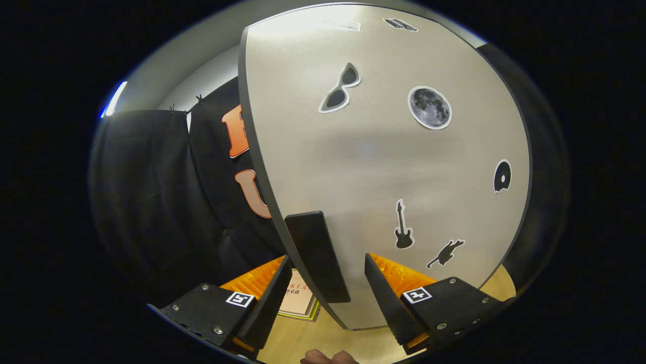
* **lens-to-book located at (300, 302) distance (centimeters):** 41.2
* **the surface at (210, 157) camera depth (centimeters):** 70.7
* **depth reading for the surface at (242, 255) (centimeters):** 83.9
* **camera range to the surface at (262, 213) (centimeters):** 70.9
